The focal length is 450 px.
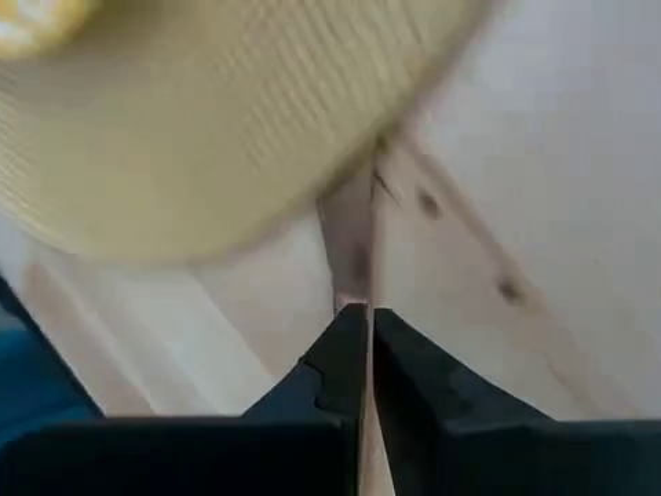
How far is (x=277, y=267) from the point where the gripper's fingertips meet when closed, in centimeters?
4.2

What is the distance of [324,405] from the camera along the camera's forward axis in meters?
0.06

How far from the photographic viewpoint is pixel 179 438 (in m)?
0.03

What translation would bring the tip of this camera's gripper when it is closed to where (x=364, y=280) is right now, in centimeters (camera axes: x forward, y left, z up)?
(1.3, 0.1, 1.1)

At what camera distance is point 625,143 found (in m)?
0.08

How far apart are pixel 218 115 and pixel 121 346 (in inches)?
5.50

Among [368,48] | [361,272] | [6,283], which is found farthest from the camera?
[6,283]

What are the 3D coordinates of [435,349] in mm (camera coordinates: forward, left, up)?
(80, -19, -18)

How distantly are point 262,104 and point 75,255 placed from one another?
14.4cm

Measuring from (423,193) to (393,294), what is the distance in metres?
0.03

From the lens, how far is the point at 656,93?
0.08 m

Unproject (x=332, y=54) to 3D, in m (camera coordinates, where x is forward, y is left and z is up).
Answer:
(0.103, 0.000, 0.045)

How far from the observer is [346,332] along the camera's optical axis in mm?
88

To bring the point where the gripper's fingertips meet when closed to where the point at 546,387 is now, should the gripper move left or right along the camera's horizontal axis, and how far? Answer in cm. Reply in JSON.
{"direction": "right", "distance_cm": 4.1}

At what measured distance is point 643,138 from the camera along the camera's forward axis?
3.12 inches

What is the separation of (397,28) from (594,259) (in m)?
0.06

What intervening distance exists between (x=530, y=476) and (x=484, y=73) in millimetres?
75

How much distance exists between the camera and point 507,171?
0.09m

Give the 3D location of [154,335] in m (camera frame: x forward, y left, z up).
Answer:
(0.195, 0.077, -0.038)

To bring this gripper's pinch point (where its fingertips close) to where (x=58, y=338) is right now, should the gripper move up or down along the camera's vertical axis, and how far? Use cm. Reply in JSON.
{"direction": "down", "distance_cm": 3.2}

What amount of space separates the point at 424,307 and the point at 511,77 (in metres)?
0.06

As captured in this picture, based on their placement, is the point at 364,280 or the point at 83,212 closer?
the point at 364,280

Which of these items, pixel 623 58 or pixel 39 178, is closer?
pixel 623 58

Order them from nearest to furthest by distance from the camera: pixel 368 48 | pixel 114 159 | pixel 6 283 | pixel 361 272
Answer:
pixel 368 48, pixel 361 272, pixel 114 159, pixel 6 283

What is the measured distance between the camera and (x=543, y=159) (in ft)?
0.29

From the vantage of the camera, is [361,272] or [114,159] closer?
[361,272]

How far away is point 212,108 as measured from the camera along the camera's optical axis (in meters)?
0.13
